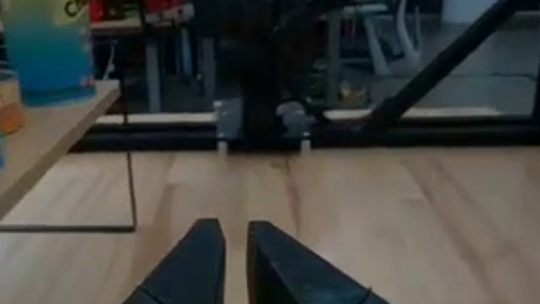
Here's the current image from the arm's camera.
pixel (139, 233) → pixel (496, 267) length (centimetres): 31.5
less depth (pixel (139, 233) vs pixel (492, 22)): pixel (139, 233)
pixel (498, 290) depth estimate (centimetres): 46.4
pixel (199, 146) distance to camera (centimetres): 78.8
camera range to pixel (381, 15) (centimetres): 347.7
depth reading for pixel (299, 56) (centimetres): 74.0
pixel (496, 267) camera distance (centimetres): 49.9
